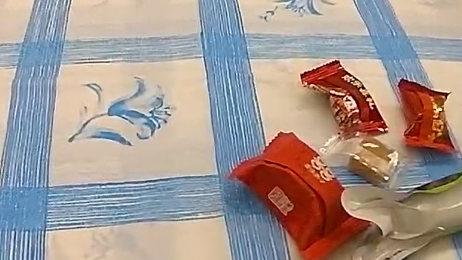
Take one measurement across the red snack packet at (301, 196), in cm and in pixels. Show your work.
Actual span: about 5.8 cm
Endpoints: (262, 152), (343, 242)
Span in pixels = sqrt((343 - 262)^2 + (242 - 152)^2) = 121 px
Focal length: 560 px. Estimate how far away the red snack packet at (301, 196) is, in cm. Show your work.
Depth = focal length * actual span / span in pixels = 560 * 5.8 / 121 = 26.8 cm
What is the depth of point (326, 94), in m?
0.336
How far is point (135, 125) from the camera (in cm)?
30.1
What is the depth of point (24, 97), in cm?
30.0
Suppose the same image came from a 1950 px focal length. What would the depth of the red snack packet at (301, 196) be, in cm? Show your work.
Depth = focal length * actual span / span in pixels = 1950 * 5.8 / 121 = 93.5 cm
